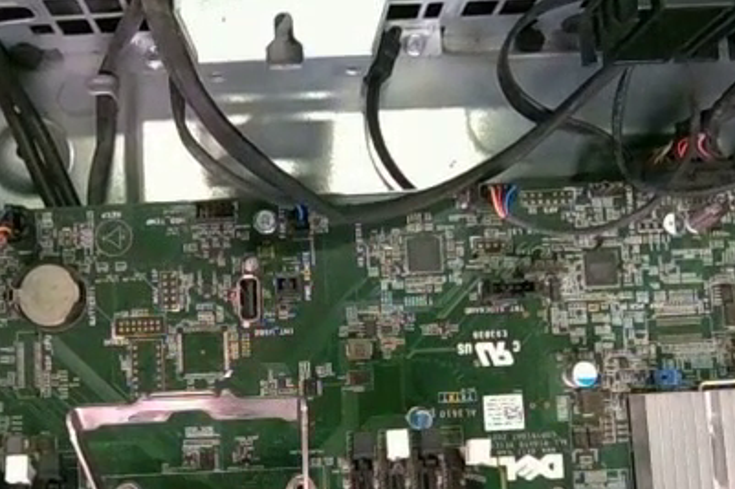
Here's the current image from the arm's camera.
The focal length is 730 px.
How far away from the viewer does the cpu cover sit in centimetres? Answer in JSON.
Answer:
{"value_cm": 23.4}
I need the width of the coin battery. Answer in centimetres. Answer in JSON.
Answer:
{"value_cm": 2.3}
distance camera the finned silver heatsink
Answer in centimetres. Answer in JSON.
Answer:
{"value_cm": 22.4}
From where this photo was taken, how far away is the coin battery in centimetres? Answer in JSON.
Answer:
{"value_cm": 23.4}
